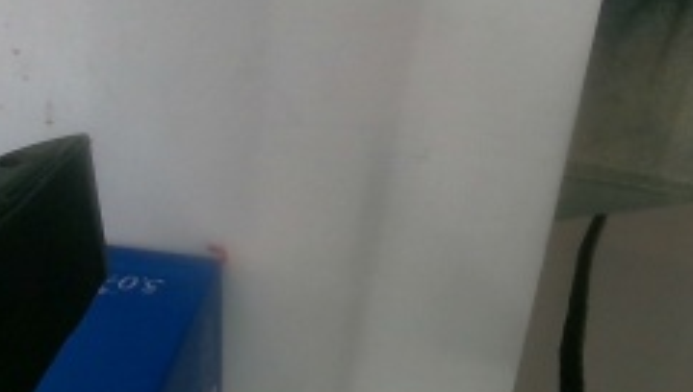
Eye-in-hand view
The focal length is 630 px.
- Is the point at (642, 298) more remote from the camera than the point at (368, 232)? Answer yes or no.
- Yes.
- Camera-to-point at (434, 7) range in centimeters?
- Roughly 23.7 centimeters.
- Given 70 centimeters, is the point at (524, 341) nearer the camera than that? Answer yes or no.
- Yes.
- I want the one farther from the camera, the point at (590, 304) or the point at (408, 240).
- The point at (590, 304).
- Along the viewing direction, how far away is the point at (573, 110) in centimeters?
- Roughly 25.2 centimeters.
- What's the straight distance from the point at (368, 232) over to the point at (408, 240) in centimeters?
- Roughly 1.8 centimeters.
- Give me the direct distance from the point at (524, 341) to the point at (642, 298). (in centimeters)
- Roughly 88.7 centimeters.
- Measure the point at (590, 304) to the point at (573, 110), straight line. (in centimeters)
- Roughly 91.5 centimeters.
